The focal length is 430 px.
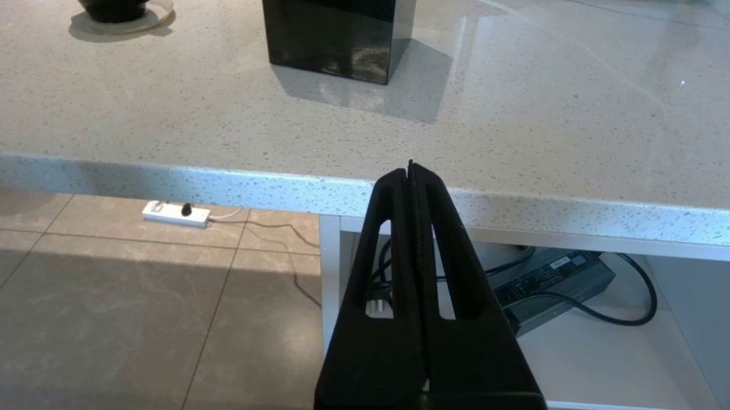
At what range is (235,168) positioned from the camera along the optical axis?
1.106 ft

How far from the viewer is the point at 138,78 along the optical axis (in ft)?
1.360

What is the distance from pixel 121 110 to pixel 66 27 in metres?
0.191

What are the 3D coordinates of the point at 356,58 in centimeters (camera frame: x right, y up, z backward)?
(-0.8, 14.0, -41.3)

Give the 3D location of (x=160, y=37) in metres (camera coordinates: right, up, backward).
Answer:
(-0.222, 0.182, -0.473)

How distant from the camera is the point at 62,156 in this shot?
13.43 inches

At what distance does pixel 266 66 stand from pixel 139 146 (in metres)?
0.152

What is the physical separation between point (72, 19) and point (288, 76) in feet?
0.913

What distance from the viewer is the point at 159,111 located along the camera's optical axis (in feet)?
1.247

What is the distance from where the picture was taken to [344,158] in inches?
13.71

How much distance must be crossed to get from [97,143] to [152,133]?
42mm

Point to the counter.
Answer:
(545, 149)

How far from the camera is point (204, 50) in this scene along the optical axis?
457 millimetres

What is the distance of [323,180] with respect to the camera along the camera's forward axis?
13.21 inches

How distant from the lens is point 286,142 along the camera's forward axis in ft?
1.177
